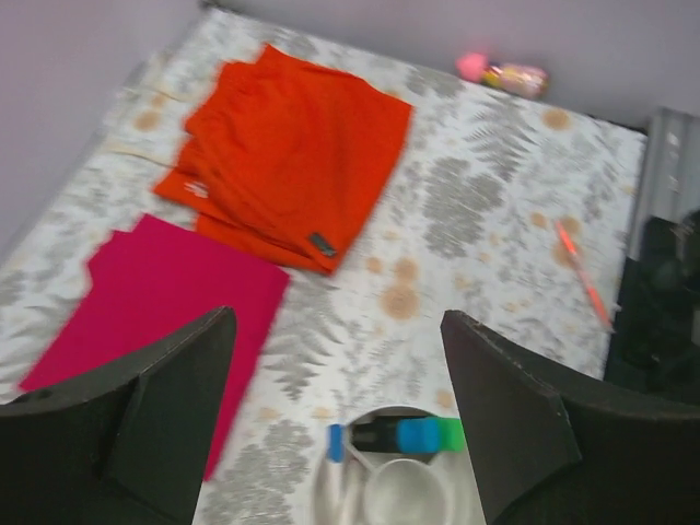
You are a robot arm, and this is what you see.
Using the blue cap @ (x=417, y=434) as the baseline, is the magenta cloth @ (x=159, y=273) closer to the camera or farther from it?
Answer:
Farther
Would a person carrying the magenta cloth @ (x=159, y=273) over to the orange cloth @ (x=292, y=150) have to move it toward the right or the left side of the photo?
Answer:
Right
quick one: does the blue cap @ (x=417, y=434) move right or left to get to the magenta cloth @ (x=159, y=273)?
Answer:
Left
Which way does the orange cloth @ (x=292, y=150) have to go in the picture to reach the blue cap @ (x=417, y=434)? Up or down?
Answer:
Down
